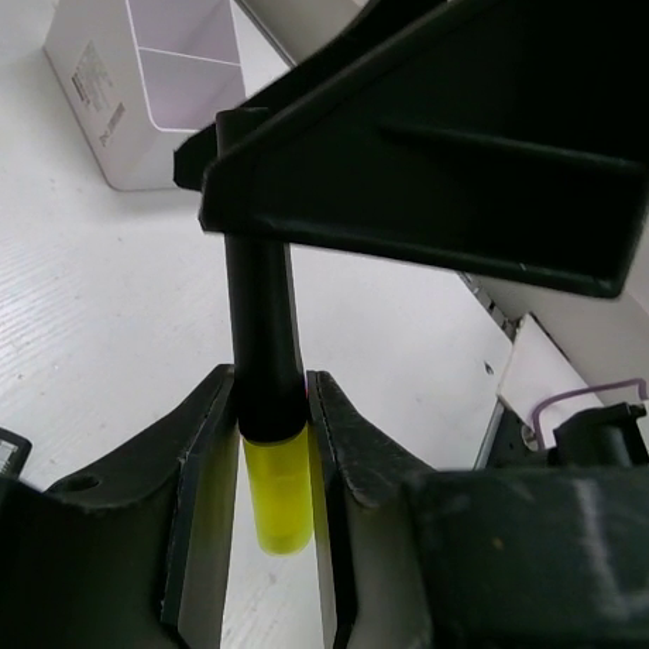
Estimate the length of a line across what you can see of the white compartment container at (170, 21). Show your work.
True size ≈ 13.7 cm
Edge pixels: (59, 81), (241, 81)
Size in pixels = 241 - 59 = 182 px
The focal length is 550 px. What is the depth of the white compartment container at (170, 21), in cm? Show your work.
Depth = focal length * true size / size in pixels = 550 * 13.7 / 182 = 41.4 cm
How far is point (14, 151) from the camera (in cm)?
36.8
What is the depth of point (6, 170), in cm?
35.8
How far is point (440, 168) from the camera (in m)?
0.10
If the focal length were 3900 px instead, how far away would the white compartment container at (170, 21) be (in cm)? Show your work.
Depth = focal length * true size / size in pixels = 3900 * 13.7 / 182 = 293.6 cm
